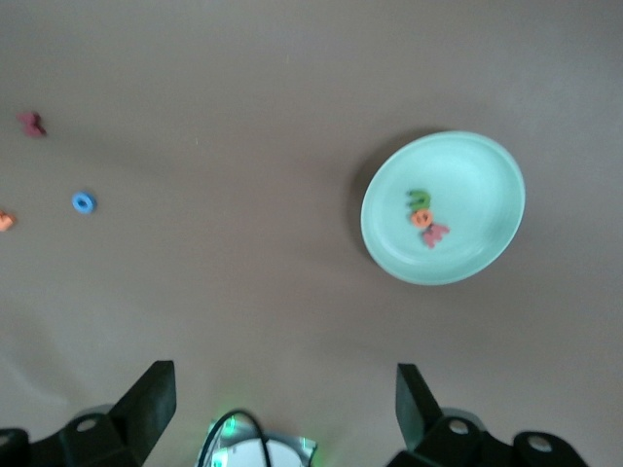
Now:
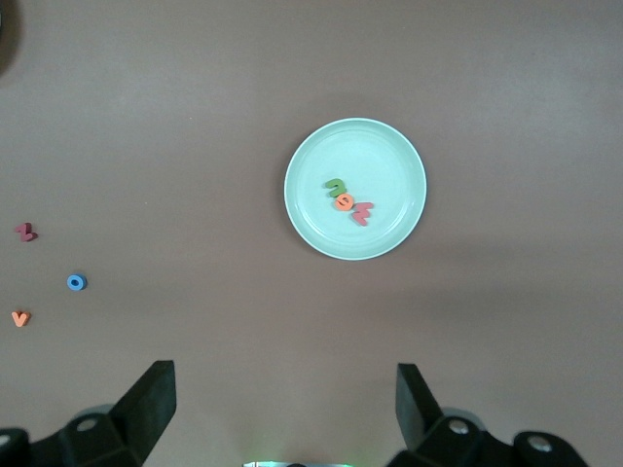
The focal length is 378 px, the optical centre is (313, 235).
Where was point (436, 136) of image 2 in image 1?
[545, 183]
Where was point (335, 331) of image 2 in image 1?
[352, 333]
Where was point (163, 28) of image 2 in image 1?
out of view
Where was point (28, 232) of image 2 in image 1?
[35, 124]
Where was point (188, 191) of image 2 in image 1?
[252, 145]
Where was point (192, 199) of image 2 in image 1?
[253, 157]
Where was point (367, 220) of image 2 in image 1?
[435, 243]
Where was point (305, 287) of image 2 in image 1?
[341, 285]
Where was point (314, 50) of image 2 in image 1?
[468, 34]
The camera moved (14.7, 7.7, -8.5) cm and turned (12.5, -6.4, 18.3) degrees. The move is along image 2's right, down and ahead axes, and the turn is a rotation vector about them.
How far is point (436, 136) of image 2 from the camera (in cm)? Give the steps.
Match in image 1: (545, 183)
Lens distortion: small
Corrected for the turn = (545, 183) rotated by (-12.5, 6.4, -18.3) degrees = (582, 183)
Disparity in x = 582 - 436 = 146 px
Pixels from centre = 582 - 313 = 269 px
Depth = (focal length * move right - pixels from centre * move ahead) / disparity = (378 * 14.7 - 269 * (-8.5)) / 146 = (5556.6 - (-2286.5)) / 146 = 7843.1 / 146 = 53.7 cm
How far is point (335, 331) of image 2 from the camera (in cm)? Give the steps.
Match in image 1: (352, 333)
Lens distortion: small
Corrected for the turn = (352, 333) rotated by (-12.5, 6.4, -18.3) degrees = (446, 403)
Disparity in x = 446 - 335 = 111 px
Pixels from centre = 446 - 313 = 133 px
Depth = (focal length * move right - pixels from centre * move ahead) / disparity = (378 * 14.7 - 133 * (-8.5)) / 111 = (5556.6 - (-1130.5)) / 111 = 6687.1 / 111 = 60.2 cm
